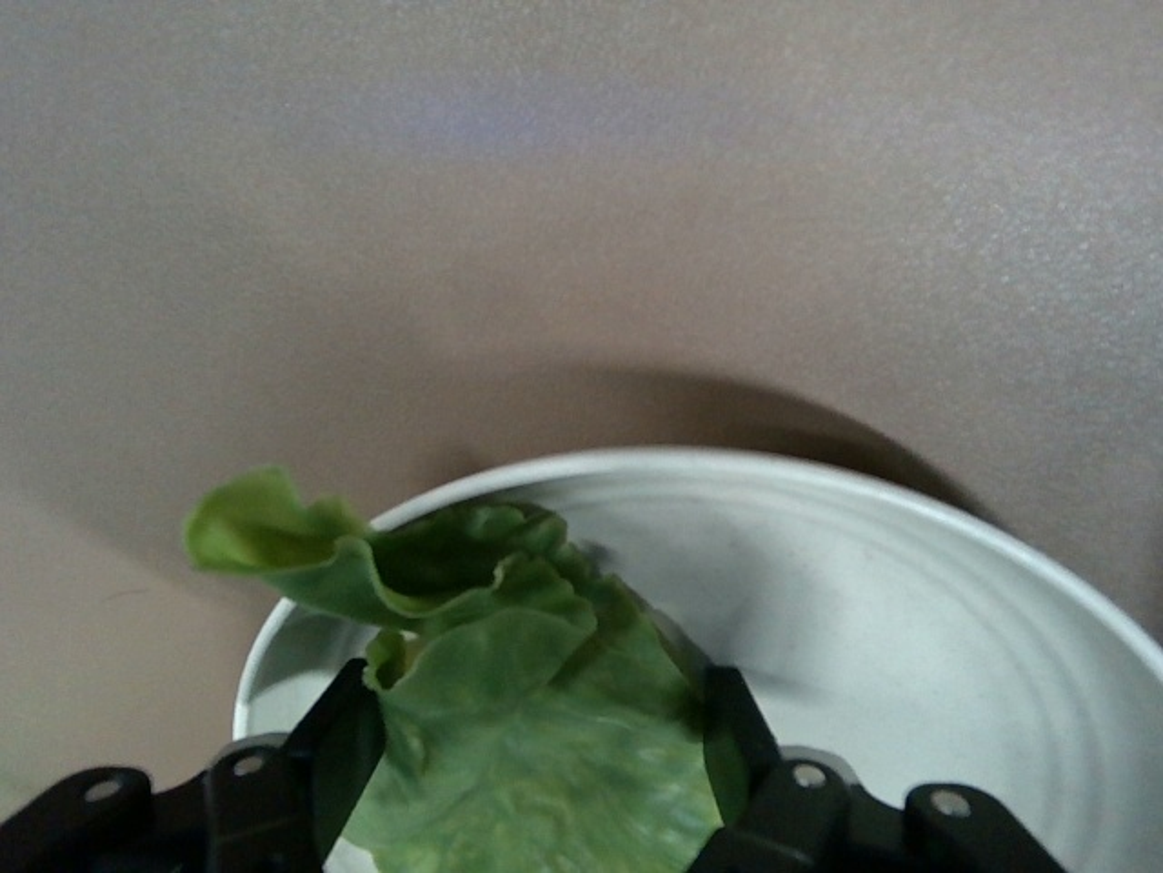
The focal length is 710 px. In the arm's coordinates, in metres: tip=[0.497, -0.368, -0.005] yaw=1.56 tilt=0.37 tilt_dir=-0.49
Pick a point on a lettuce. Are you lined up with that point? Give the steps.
Lettuce: at (511, 710)
Where the gripper would land: (543, 710)
Gap right in the picture ≈ 0.002 m
Gap up in the picture ≈ 0.028 m
Picture right, in the arm's axes = (cos(yaw), sin(yaw)) = (cos(1.56), sin(1.56)) = (0.011, 1.000)
Picture up, in the arm's axes = (-sin(yaw), cos(yaw)) = (-1.000, 0.011)
Move = gap right × picture right + gap up × picture up = 0.002 × (0.011, 1.000) + 0.028 × (-1.000, 0.011) = (-0.028, 0.002) m
New position = tip + move = (0.497, -0.368) + (-0.028, 0.002) = (0.469, -0.366) m
Length of the move = √((-0.028)² + 0.002²) = 0.028 m
Lined up (within 0.02 m)? 0.028 ≥ 0.02, so no
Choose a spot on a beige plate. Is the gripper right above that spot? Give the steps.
Beige plate: at (907, 601)
Where the gripper would land: (543, 710)
Gap right in the picture ≈ 0.073 m
Gap up in the picture ≈ 0.043 m
Picture right, in the arm's axes = (cos(yaw), sin(yaw)) = (cos(1.56), sin(1.56)) = (0.011, 1.000)
Picture up, in the arm's axes = (-sin(yaw), cos(yaw)) = (-1.000, 0.011)
Move = gap right × picture right + gap up × picture up = 0.073 × (0.011, 1.000) + 0.043 × (-1.000, 0.011) = (-0.042, 0.073) m
New position = tip + move = (0.497, -0.368) + (-0.042, 0.073) = (0.455, -0.295) m
Length of the move = √((-0.042)² + 0.073²) = 0.084 m
Lined up (within 0.02 m)? 0.084 ≥ 0.02, so no
